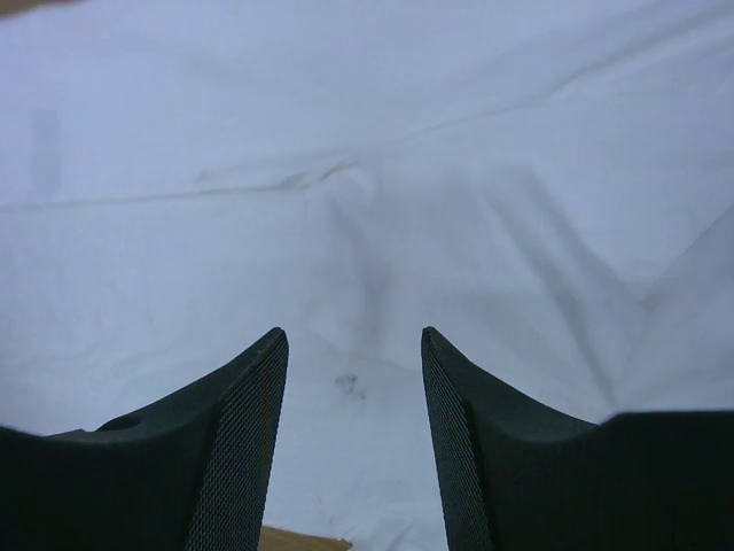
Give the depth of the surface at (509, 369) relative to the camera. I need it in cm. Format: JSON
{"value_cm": 24.3}
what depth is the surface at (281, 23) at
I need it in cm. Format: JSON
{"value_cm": 25.5}
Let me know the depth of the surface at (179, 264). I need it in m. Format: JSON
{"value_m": 0.295}
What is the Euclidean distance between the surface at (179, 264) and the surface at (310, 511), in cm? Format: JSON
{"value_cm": 18.3}
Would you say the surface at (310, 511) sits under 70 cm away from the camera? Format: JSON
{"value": true}
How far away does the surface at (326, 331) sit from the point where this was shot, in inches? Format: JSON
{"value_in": 10.7}
